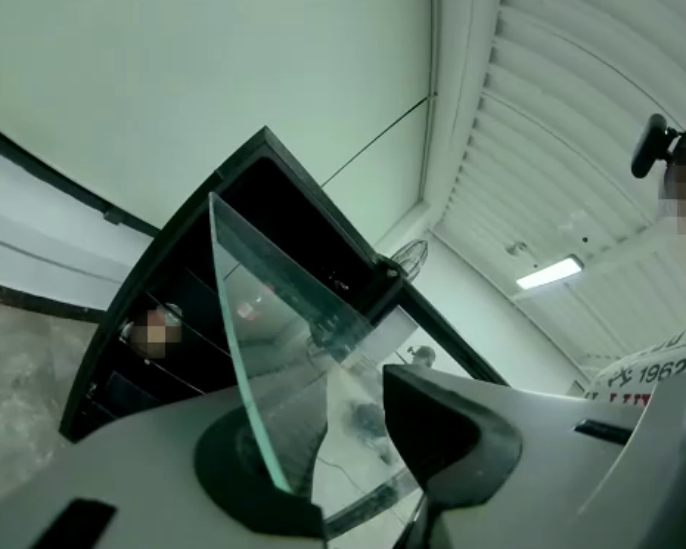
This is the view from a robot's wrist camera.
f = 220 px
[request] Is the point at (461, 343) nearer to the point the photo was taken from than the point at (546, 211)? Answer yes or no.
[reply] Yes.
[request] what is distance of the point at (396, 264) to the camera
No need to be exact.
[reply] The depth is 433 mm.
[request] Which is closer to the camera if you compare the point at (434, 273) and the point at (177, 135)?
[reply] The point at (177, 135), by the look of it.
